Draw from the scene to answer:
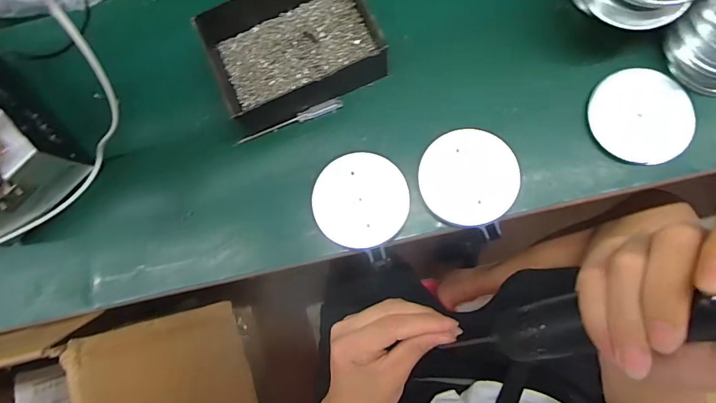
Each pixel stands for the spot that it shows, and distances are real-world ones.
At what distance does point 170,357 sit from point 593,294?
1.359 feet

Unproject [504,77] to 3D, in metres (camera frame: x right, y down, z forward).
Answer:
(0.155, -0.131, 0.424)

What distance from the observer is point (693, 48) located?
37.7 cm

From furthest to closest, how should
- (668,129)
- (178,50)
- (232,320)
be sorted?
(232,320), (178,50), (668,129)

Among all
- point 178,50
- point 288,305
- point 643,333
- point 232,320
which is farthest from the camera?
point 288,305

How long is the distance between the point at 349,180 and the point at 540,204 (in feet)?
0.620

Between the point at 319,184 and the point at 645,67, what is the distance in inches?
14.05

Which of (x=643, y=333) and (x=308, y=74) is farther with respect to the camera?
(x=308, y=74)

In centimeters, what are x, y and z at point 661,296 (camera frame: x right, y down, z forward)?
(14.1, 4.4, 18.6)

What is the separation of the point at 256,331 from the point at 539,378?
49.0 centimetres

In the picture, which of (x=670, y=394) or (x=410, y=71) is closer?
(x=670, y=394)

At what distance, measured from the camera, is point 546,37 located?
42.8cm

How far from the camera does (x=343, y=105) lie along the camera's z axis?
16.74 inches

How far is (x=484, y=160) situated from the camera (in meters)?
0.551

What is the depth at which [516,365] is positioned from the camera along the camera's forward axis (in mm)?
520

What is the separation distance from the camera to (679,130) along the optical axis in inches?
15.14

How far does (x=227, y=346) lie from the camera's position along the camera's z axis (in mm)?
491

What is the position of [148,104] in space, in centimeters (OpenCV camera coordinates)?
(-23.5, -10.9, 45.0)

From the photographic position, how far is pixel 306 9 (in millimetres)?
438

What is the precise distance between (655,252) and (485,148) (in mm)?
370

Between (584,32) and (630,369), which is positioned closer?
(630,369)

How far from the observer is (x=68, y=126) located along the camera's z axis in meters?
0.457

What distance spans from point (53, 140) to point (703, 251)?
20.22 inches
